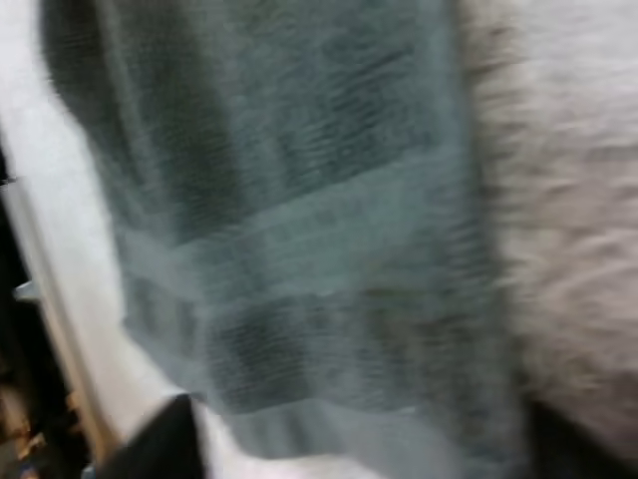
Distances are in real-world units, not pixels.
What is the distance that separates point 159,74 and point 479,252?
9.8cm

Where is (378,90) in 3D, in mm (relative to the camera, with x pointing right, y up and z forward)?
(9, 27, 105)

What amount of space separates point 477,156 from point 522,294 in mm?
24

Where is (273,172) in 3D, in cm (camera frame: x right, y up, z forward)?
(-1.2, 1.7, 13.3)

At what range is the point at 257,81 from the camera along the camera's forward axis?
12.8 cm

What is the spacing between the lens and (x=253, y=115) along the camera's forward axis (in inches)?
5.18

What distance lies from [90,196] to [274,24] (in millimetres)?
218

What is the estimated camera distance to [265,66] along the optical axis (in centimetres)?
12.4

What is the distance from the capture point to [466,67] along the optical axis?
9.6cm

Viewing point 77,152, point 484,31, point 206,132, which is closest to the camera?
point 484,31

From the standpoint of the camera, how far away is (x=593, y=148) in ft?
0.277

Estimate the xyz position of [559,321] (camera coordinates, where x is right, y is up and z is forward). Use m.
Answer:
(0.037, -0.012, 0.097)

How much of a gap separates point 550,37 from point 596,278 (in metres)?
0.035

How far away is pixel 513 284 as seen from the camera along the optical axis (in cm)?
10.2

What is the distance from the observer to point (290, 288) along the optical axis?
14.3cm

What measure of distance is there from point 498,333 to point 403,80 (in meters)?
0.046

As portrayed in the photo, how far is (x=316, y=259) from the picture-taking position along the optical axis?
0.132 metres

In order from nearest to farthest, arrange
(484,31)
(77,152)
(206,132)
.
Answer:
1. (484,31)
2. (206,132)
3. (77,152)

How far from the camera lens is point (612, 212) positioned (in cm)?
8.5

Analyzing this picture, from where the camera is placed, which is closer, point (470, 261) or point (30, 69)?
point (470, 261)

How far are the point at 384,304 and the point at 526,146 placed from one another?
4.2 centimetres

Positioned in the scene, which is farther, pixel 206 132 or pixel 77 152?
pixel 77 152

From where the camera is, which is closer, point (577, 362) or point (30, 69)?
point (577, 362)
